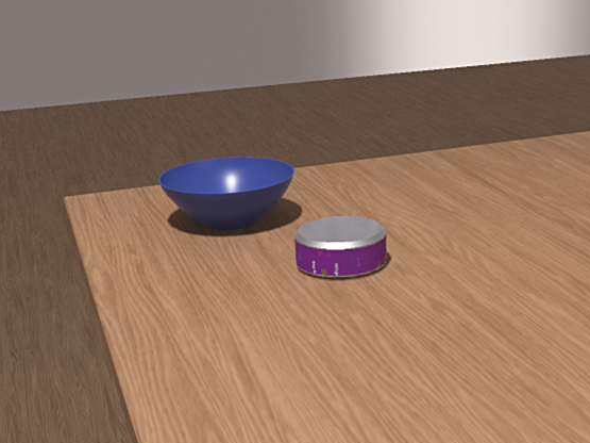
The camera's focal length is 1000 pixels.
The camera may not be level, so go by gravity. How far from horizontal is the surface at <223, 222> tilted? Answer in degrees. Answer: 44 degrees.
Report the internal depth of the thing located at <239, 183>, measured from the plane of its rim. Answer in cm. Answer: 4.7 cm.
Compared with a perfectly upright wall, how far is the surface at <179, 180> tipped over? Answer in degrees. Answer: 31 degrees.
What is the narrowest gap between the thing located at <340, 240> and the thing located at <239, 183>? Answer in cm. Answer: 7.3 cm.
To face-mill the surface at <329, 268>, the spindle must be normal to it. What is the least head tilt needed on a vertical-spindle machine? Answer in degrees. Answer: 90 degrees.
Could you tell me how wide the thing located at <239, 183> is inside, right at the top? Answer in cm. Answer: 13.8 cm.
